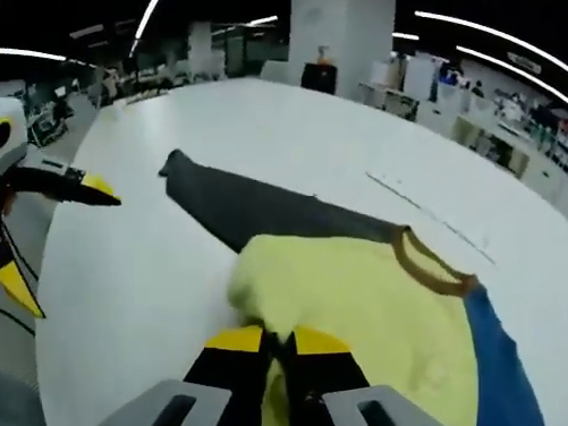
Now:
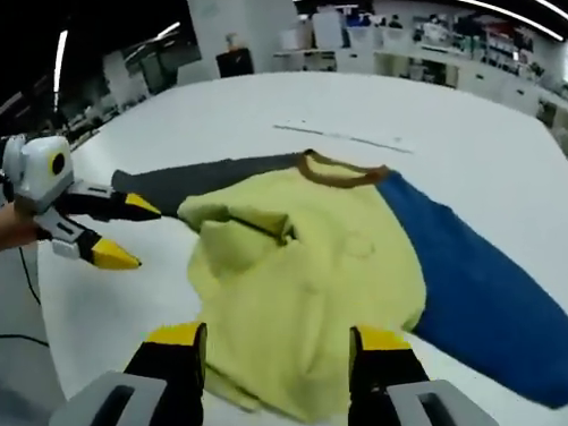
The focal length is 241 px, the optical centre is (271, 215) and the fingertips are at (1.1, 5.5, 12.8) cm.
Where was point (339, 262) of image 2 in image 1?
[417, 385]
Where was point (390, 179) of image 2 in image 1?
[477, 296]
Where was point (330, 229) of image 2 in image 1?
[415, 344]
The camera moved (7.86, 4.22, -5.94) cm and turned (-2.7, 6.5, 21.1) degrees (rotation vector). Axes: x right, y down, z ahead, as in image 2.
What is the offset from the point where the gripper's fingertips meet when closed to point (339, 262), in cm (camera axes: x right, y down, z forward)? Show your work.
Same point in image 1: (417, 385)
Lens distortion: too large to triangulate
Depth ≈ 20.8 cm
Right of the camera ≈ 6.1 cm
Down from the camera ≈ 4.2 cm
Offset = (right, down, depth) - fingertips = (6.1, 4.2, 20.8) - (1.1, 5.5, 12.8) = (5.0, -1.3, 8.0) cm
If I closed now, would that point be between the fingertips? no
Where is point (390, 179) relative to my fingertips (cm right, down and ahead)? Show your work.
Same point in image 1: (477, 296)
Lens distortion: too large to triangulate
Depth ≈ 27.8 cm
Right of the camera ≈ 15.2 cm
Down from the camera ≈ -4.7 cm
Offset = (right, down, depth) - fingertips = (15.2, -4.7, 27.8) - (1.1, 5.5, 12.8) = (14.1, -10.2, 15.0) cm
If I closed now, would that point be between the fingertips? no
